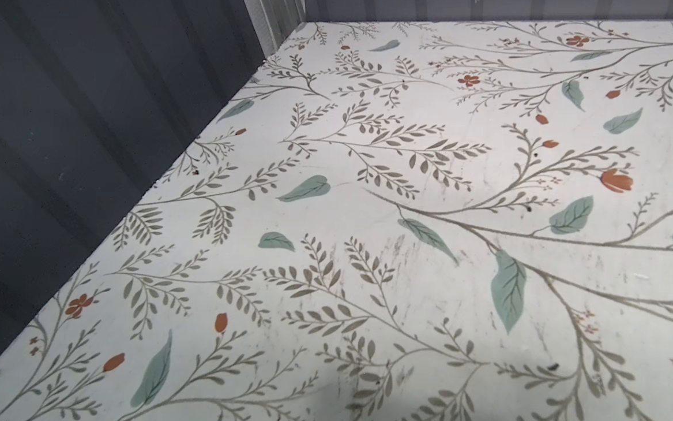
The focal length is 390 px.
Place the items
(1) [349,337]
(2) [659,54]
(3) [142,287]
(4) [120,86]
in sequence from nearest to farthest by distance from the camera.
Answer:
(1) [349,337] < (3) [142,287] < (2) [659,54] < (4) [120,86]

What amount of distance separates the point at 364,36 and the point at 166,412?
0.31m

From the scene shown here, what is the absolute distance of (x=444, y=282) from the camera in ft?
0.58

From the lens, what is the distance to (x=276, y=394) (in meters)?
0.16

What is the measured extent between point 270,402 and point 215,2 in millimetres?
353

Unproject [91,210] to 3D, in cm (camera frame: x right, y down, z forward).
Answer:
(-17.2, 0.1, 30.9)

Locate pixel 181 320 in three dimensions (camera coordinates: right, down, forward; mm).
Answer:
(-74, 51, 202)

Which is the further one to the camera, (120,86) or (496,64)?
(120,86)

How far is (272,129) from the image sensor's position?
0.30 m

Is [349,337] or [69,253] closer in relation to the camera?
[349,337]

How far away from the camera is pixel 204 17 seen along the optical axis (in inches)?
15.12

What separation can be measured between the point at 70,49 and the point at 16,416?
0.21m

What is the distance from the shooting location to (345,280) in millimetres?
192

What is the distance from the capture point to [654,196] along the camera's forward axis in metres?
0.18

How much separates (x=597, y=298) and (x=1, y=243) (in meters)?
0.33

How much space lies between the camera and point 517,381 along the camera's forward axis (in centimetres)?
13.9

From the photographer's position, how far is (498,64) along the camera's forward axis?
11.26 inches

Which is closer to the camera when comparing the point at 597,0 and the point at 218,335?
the point at 218,335

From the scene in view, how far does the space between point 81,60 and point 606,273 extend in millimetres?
341

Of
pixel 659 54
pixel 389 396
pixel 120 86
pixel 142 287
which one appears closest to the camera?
pixel 389 396

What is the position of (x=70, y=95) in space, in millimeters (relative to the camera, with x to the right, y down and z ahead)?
(-172, -70, 291)

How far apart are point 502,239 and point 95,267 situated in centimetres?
22.5

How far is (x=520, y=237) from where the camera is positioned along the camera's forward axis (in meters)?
0.18
